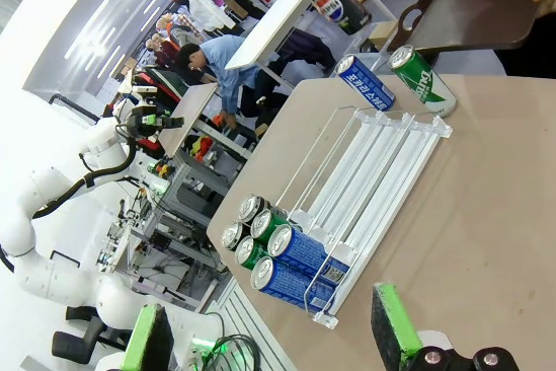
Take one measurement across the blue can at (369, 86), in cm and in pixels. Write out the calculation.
Actual size ≈ 13.7 cm
Opposite edges: (341, 60), (391, 107)
Size in the image = √((391 − 341)² + (107 − 60)²) = 69 px
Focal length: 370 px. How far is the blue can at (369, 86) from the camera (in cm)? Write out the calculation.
Depth = focal length × actual size / size in the image = 370 × 13.7 / 69 = 73.5 cm
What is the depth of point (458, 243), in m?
0.464
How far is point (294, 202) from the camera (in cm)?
83.7
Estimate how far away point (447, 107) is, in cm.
57.5
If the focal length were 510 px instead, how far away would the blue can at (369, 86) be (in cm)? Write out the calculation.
Depth = focal length × actual size / size in the image = 510 × 13.7 / 69 = 101.3 cm
